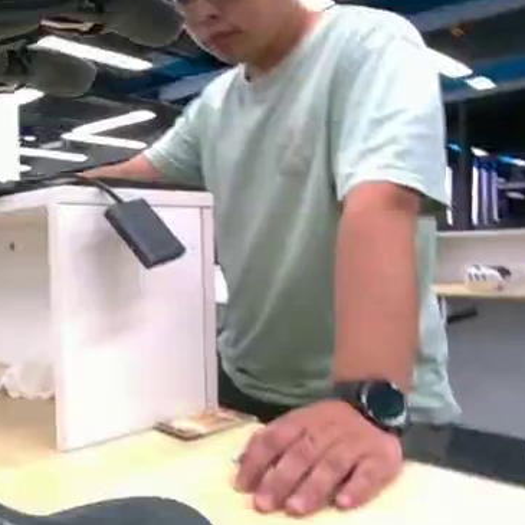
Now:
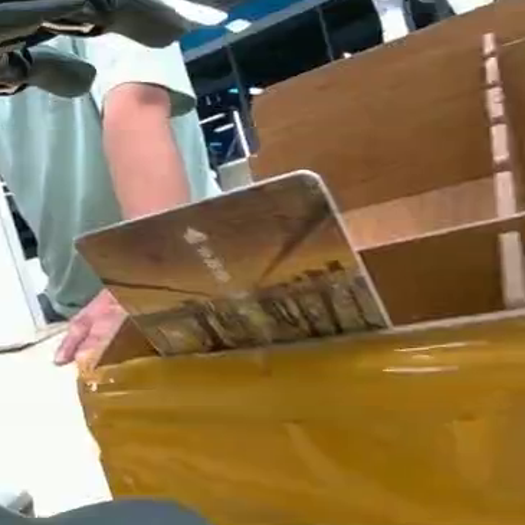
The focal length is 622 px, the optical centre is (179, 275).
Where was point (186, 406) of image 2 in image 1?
out of view
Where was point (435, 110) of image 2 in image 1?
out of view
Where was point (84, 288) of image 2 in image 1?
[260, 359]
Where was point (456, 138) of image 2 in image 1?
out of view
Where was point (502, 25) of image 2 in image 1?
out of view
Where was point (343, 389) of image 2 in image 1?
out of view
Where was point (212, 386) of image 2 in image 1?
out of view
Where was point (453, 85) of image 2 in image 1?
out of view
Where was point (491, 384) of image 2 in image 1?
out of view
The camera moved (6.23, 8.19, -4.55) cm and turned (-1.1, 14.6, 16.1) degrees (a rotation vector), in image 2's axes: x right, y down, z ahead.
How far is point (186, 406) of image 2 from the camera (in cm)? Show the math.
Same point in image 1: out of view, so can't triangulate
Estimated depth ~ 13.9 cm
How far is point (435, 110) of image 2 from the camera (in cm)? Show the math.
Same point in image 1: out of view, so can't triangulate
Estimated depth ~ 23.7 cm
